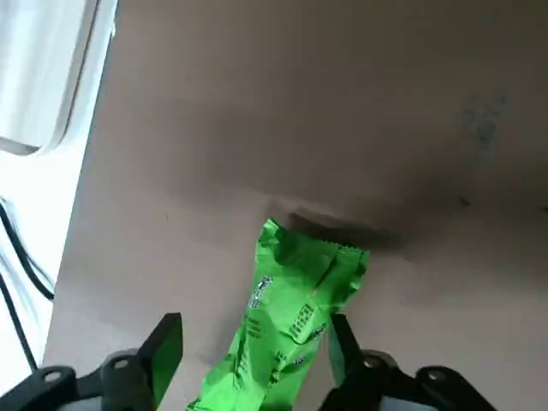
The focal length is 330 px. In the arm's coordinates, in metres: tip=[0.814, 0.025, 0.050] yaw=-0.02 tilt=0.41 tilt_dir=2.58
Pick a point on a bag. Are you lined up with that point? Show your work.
Bag: at (295, 315)
Going straight down, the gripper lands at: (258, 322)
Error right in the image ≈ 0.018 m
Error up in the image ≈ 0.003 m
Image right, in the arm's axes = (cos(yaw), sin(yaw)) = (cos(-0.02), sin(-0.02)) = (1.000, -0.020)
Image up, in the arm's axes = (-sin(yaw), cos(yaw)) = (0.020, 1.000)
Move = error right × image right + error up × image up = 0.018 × (1.000, -0.020) + 0.003 × (0.020, 1.000) = (0.018, 0.003) m
New position = tip + move = (0.814, 0.025) + (0.018, 0.003) = (0.832, 0.028) m
Length of the move = √(0.018² + 0.003²) = 0.018 m
Lined up (within 0.02 m)? 0.018 < 0.02, so yes
